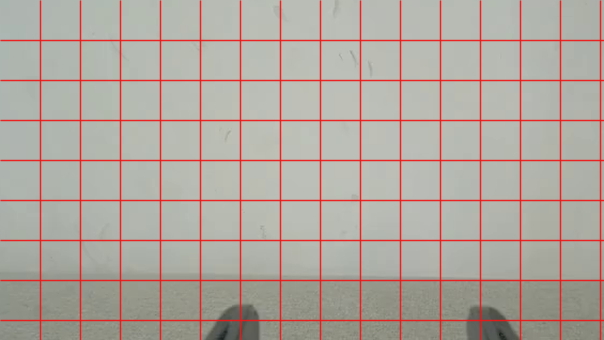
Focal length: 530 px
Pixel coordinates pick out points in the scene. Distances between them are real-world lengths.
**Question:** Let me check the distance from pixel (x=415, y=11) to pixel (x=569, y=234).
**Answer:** 31.9 centimeters

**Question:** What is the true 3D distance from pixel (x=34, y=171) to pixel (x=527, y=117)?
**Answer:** 64.1 centimeters

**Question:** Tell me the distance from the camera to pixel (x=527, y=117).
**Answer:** 58.2 centimeters

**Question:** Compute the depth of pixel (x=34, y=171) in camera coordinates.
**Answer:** 76.3 centimeters

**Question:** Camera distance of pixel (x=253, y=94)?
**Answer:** 65.2 centimeters

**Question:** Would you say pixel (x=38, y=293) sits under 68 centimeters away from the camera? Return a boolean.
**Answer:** true

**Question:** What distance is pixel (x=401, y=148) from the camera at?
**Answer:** 62.7 centimeters

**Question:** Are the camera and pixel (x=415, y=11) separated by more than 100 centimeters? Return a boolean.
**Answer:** false

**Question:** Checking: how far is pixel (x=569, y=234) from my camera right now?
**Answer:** 60.7 centimeters

